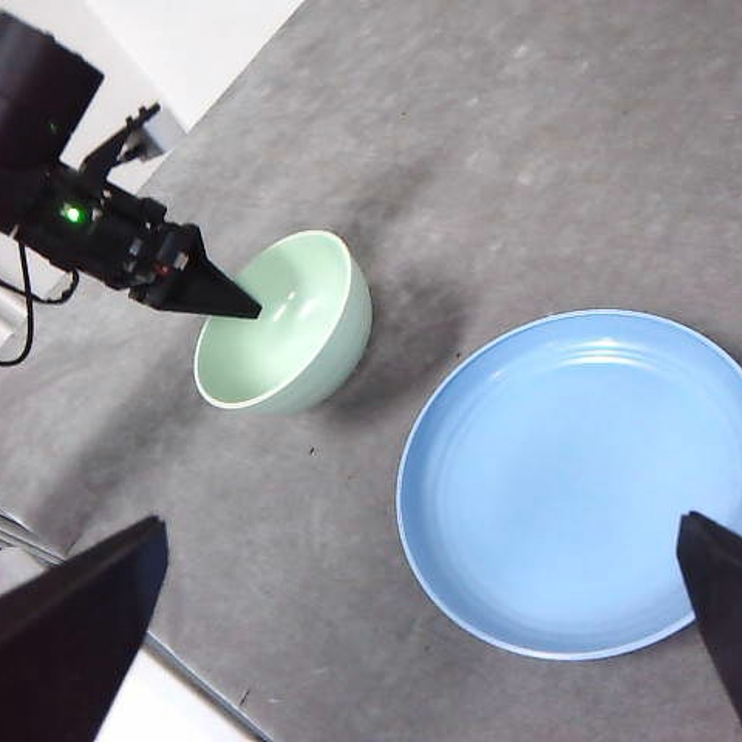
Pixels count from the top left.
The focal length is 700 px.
Query: Sideways move to line up with the blue plate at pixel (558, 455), please. I need it in m. Number only. Use signs: + is right.
Result: 0.08
Query: What is the distance that the fingertips are from the green bowl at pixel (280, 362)? I need it in m. Number only.
Result: 0.42
Query: fingertips to the blue plate, forward component along the gripper's axis only? I need it in m. Number only.
Result: 0.25
